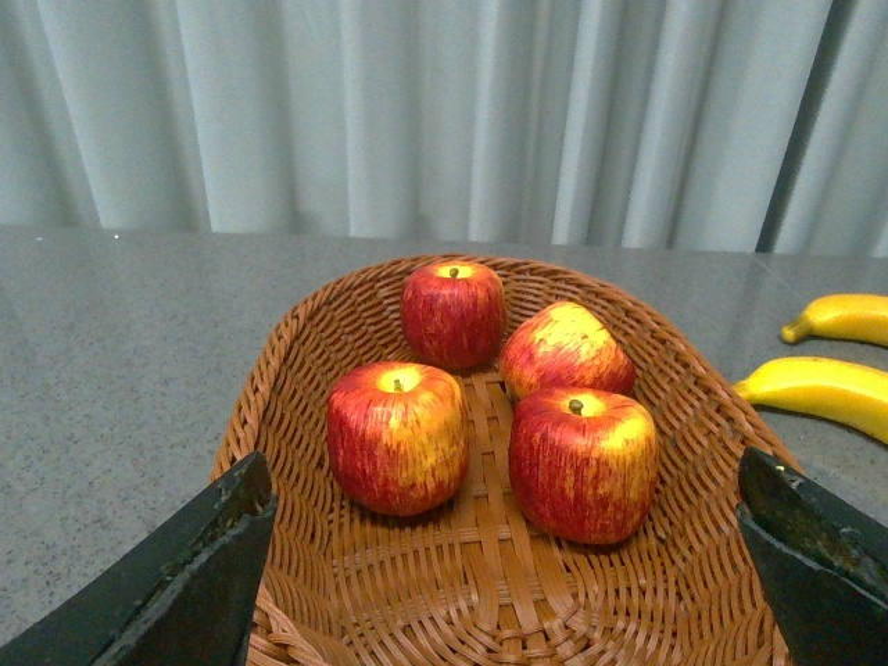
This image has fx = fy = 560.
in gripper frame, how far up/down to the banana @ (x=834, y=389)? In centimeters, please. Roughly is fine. 14 down
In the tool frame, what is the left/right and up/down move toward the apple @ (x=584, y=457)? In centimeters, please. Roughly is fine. 5 right, then 9 down
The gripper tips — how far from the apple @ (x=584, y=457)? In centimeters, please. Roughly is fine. 14
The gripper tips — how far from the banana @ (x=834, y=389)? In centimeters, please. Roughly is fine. 35
